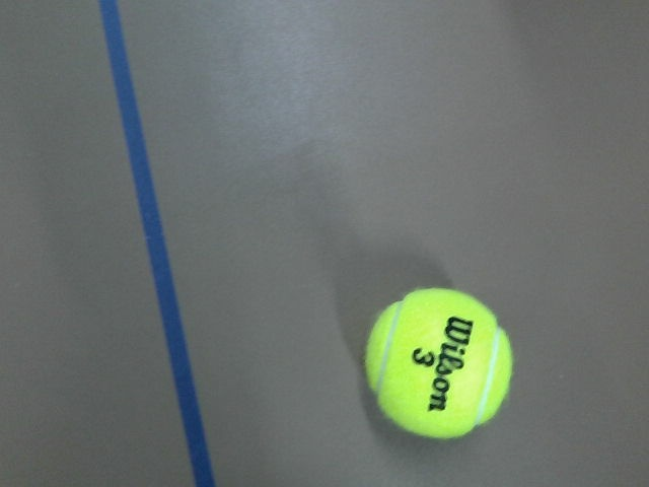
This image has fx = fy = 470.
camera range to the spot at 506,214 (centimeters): 28
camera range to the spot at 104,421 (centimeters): 25
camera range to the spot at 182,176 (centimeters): 27
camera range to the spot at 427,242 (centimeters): 27
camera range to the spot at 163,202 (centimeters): 26
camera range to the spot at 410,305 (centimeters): 22
